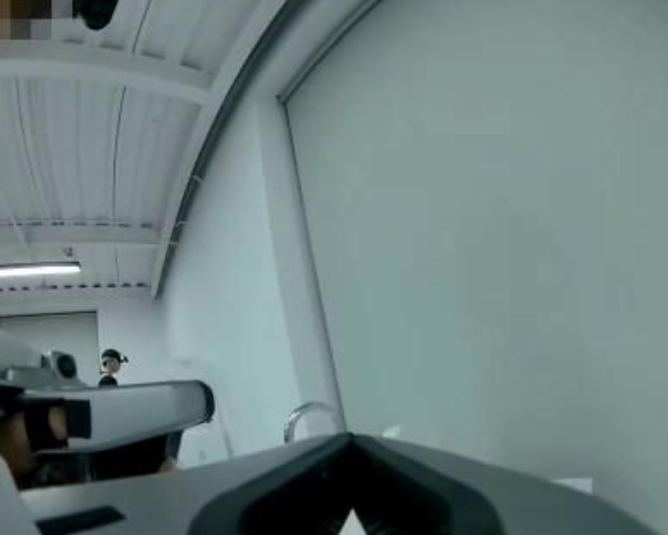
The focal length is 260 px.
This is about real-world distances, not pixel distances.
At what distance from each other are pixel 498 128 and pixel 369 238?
470mm

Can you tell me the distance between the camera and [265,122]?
1220 mm

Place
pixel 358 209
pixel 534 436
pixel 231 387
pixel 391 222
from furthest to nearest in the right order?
pixel 231 387, pixel 358 209, pixel 391 222, pixel 534 436

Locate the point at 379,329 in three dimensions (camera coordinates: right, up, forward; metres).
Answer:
(0.134, -0.183, 0.748)

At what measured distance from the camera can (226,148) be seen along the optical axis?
151.9 centimetres

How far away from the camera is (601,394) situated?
30.5cm

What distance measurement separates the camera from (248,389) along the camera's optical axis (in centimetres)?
108.9

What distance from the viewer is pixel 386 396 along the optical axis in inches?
27.56

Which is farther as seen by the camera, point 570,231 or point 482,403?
point 482,403

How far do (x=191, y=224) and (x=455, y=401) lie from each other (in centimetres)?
222.8

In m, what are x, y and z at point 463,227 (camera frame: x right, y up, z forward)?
(0.309, 0.103, 0.583)

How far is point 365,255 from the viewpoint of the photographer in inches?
32.20

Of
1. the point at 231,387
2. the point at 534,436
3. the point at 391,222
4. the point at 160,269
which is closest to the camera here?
the point at 534,436

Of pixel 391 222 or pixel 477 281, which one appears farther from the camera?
pixel 391 222

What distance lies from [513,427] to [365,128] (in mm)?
997

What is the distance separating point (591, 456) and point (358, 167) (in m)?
1.022

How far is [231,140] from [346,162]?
0.906 m

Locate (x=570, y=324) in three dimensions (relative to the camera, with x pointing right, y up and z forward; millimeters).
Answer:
(461, -96, 379)

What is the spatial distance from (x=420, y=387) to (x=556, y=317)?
384 mm

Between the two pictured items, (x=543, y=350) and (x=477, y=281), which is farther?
(x=477, y=281)

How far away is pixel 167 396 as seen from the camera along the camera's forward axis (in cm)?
11.9

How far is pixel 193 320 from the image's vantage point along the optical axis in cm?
192.8

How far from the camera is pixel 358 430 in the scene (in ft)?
2.507
